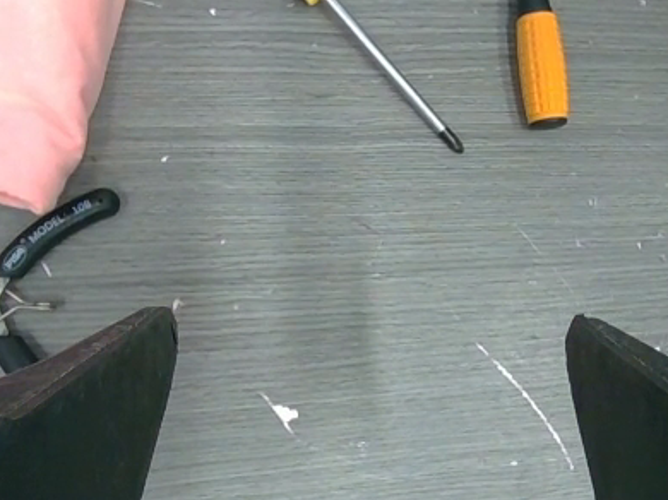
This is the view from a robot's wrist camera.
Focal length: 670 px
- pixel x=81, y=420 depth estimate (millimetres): 105
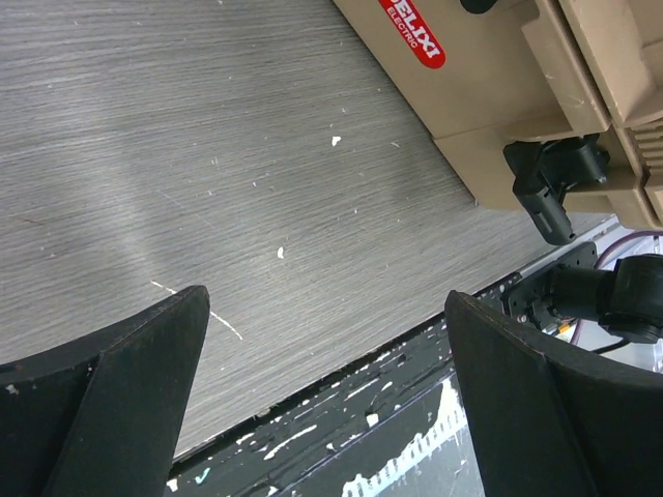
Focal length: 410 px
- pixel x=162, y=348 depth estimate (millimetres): 108
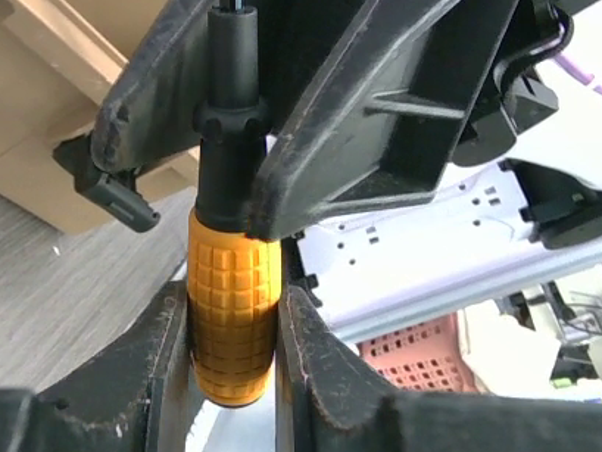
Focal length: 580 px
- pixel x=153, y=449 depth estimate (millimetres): 82
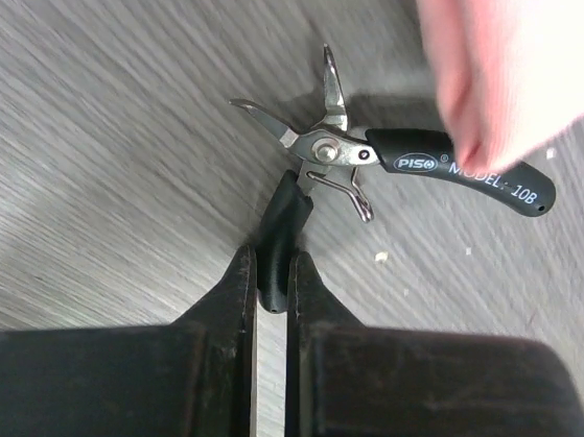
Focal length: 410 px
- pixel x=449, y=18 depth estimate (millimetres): 73
